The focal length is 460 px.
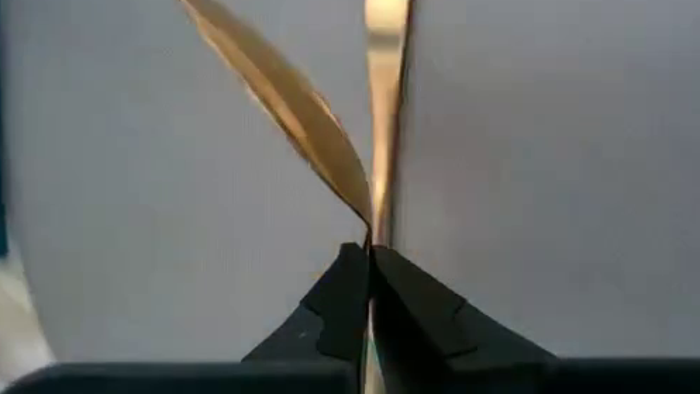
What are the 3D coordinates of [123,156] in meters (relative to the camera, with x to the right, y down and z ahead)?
(-0.115, -0.020, 0.224)

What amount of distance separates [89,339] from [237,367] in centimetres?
29.2

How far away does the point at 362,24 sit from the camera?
140 millimetres

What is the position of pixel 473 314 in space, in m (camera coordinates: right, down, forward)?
(0.019, 0.018, 0.072)

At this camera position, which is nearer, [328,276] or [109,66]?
[328,276]

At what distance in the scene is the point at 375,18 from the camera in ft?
0.45

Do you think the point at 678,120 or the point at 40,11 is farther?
the point at 40,11

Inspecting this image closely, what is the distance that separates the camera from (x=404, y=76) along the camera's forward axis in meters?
0.14

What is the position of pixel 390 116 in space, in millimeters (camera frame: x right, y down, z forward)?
(12, -24, 138)

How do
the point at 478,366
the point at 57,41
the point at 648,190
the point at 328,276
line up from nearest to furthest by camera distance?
the point at 478,366 → the point at 328,276 → the point at 648,190 → the point at 57,41

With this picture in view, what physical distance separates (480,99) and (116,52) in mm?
181

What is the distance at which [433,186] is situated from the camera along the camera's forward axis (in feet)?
0.45

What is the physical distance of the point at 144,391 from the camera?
34 millimetres

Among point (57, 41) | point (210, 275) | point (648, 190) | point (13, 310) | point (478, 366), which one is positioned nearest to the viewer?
point (478, 366)

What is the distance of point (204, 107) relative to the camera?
0.18 metres

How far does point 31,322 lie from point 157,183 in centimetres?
20.4

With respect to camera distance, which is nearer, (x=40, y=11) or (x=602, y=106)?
(x=602, y=106)

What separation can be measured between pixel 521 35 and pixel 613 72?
0.076 ft

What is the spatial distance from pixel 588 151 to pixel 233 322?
0.495ft

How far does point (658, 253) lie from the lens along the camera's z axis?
108 mm

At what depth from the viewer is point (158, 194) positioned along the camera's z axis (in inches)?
8.34

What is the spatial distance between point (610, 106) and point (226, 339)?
170mm

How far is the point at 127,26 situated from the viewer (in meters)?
0.21
